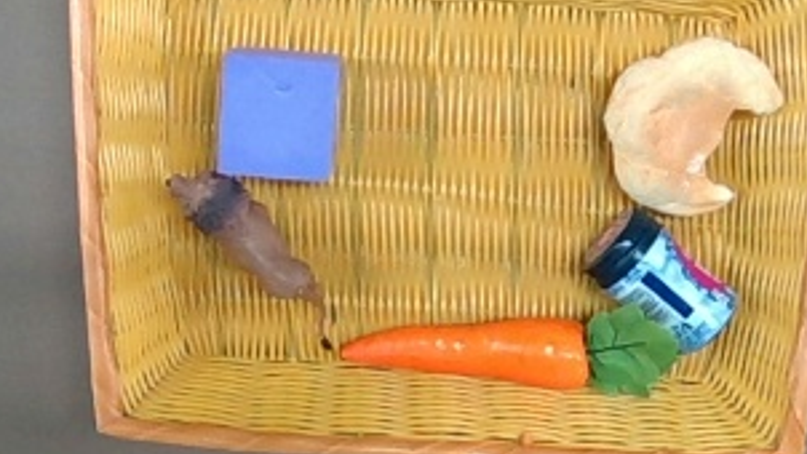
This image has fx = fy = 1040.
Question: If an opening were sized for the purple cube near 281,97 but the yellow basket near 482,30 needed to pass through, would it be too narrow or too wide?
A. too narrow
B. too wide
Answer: A

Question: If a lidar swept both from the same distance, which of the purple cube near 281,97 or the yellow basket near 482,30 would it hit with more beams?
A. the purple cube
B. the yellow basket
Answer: B

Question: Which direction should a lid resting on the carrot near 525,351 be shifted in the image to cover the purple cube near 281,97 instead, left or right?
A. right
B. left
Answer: B

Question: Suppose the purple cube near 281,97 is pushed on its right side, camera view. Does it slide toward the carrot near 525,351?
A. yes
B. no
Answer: B

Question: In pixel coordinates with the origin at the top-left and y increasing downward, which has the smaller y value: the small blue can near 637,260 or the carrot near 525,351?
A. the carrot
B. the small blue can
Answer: B

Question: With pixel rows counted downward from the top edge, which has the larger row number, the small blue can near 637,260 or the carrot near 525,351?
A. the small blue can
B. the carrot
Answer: B

